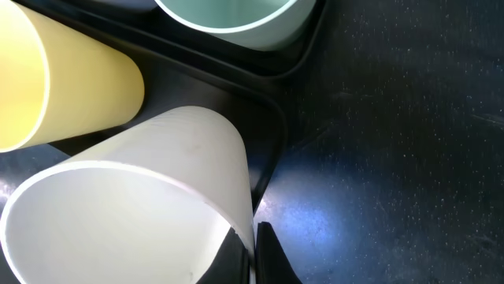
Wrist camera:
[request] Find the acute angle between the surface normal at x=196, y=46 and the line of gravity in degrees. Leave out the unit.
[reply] 3
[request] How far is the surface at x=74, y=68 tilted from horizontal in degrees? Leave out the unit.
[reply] 82
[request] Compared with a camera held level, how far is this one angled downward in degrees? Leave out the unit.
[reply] 75
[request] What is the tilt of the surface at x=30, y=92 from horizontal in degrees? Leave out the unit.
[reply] 78
